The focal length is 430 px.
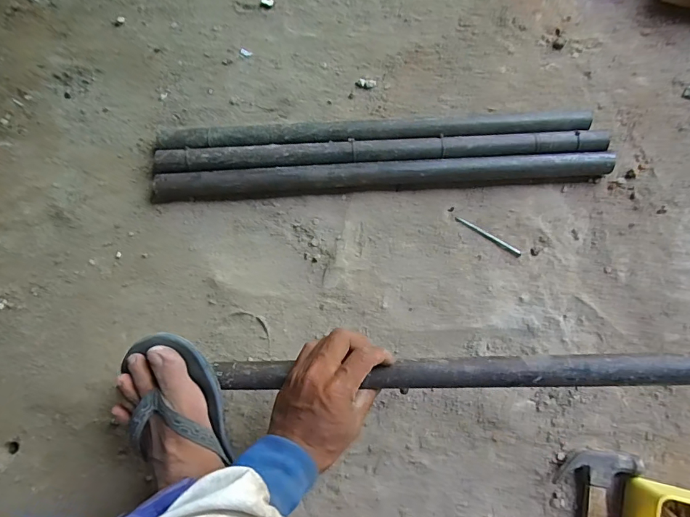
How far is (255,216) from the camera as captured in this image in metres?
0.579

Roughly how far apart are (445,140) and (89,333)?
20.52 inches

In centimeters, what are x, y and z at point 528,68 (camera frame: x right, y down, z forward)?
(26.5, -27.4, 61.7)

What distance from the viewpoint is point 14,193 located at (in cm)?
57.1

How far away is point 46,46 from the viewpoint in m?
0.619

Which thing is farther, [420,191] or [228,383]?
[420,191]

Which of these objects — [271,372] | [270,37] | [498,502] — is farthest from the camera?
[270,37]

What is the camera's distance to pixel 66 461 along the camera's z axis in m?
0.520

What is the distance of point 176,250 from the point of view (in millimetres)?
564

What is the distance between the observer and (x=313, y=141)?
22.43 inches

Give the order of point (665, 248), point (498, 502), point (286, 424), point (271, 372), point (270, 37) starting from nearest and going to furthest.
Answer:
point (286, 424) < point (271, 372) < point (498, 502) < point (665, 248) < point (270, 37)

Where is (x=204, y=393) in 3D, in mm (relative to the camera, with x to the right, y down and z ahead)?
(-143, 138, 436)

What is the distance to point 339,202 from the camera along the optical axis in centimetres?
57.9

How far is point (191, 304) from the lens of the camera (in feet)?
1.788

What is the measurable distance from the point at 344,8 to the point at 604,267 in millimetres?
524

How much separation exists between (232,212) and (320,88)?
0.222 m

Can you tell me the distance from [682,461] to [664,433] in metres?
0.033

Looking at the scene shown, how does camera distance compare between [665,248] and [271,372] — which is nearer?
[271,372]

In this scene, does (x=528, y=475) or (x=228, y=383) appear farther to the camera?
(x=528, y=475)

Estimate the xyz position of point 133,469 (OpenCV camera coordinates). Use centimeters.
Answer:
(-25.2, 25.2, 51.0)

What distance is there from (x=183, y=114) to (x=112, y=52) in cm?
15.7

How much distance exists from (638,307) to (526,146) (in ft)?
0.821

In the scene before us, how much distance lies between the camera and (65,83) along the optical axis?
614 millimetres
